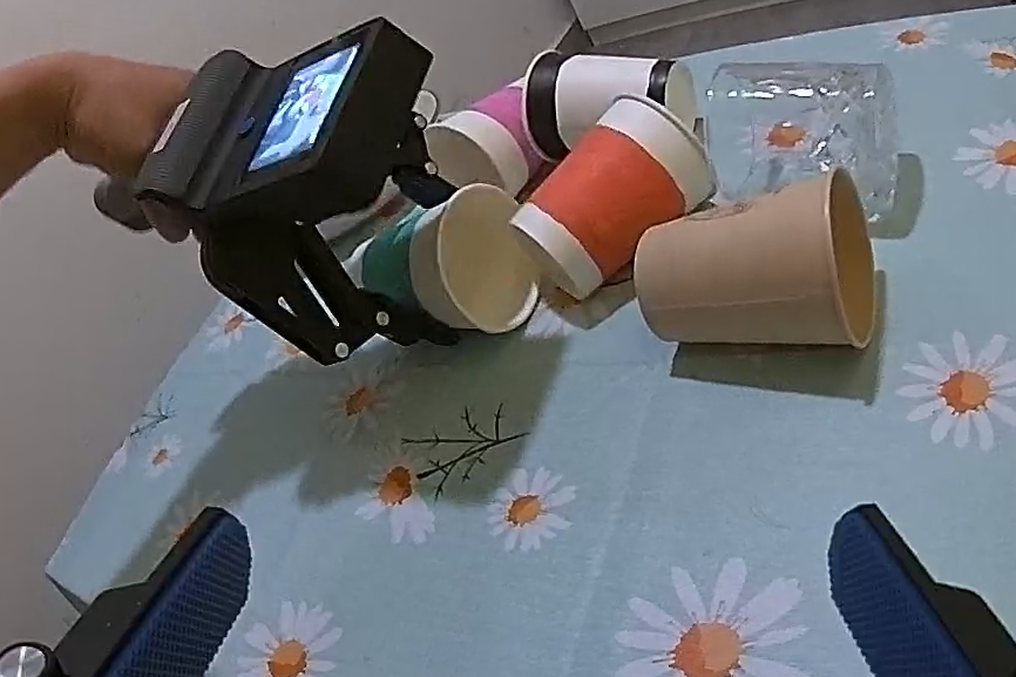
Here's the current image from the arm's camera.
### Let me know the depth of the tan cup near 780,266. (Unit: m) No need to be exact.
Close to 0.25 m.

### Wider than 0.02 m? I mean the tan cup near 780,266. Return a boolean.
true

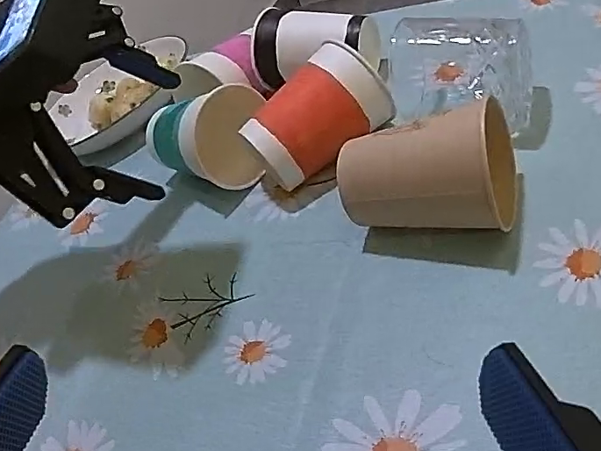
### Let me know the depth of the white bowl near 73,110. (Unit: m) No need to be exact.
Close to 0.64 m.

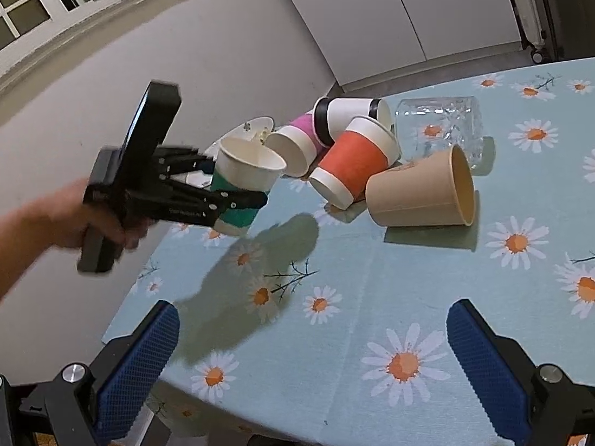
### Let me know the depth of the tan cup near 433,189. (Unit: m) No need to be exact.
Close to 0.25 m.

